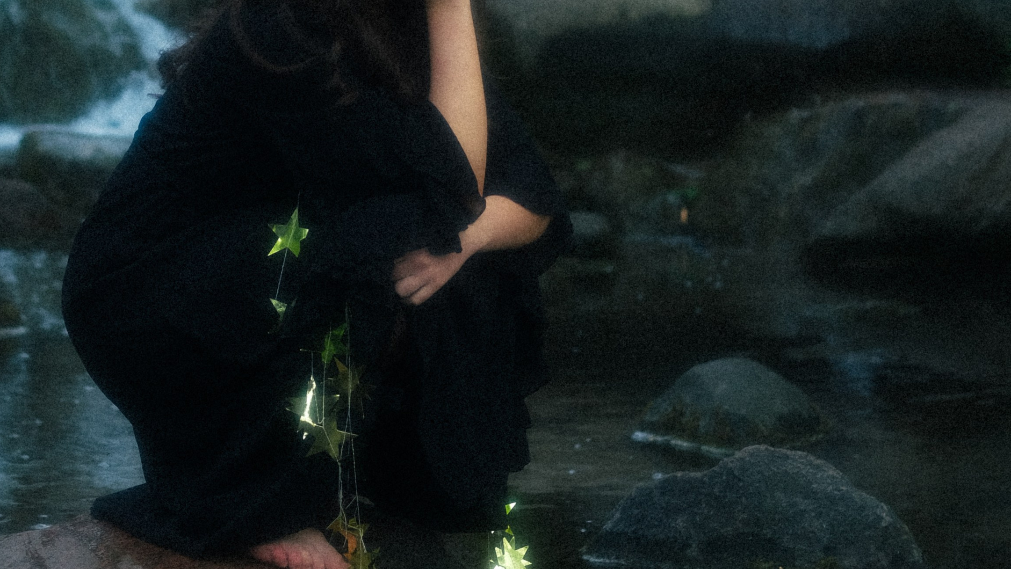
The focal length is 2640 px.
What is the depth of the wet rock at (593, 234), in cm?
600.0
